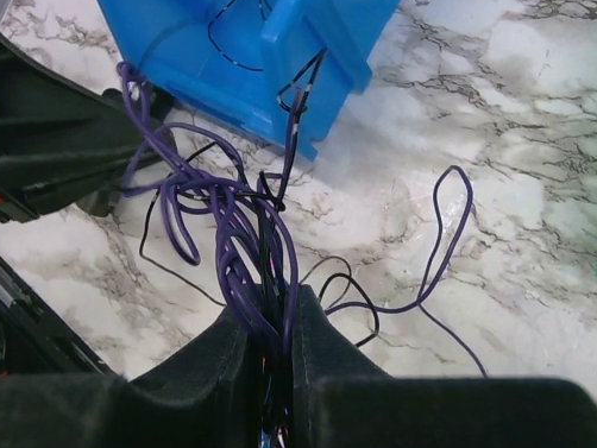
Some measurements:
- What's nearer the camera in this picture, the point at x=553, y=267 or the point at x=414, y=70? Answer in a sentence.
- The point at x=553, y=267 is closer to the camera.
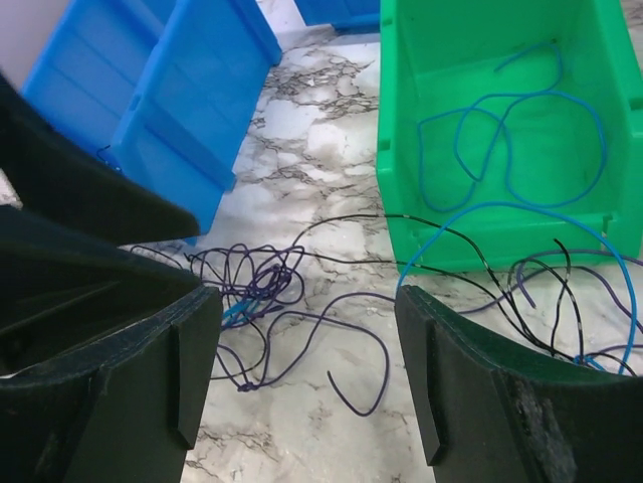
- What's nearer the camera in this picture, the point at x=29, y=164 or the point at x=546, y=95? Answer in a sentence.
- The point at x=29, y=164 is closer to the camera.
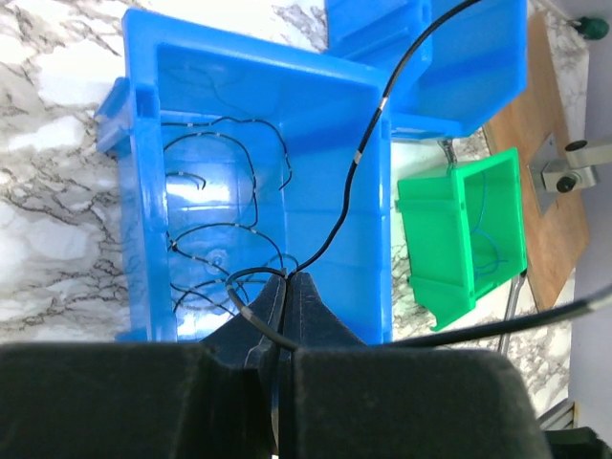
- What's nearer the camera in this picture, the point at x=573, y=413 or the point at x=424, y=102? Answer in a sentence.
- The point at x=424, y=102 is closer to the camera.
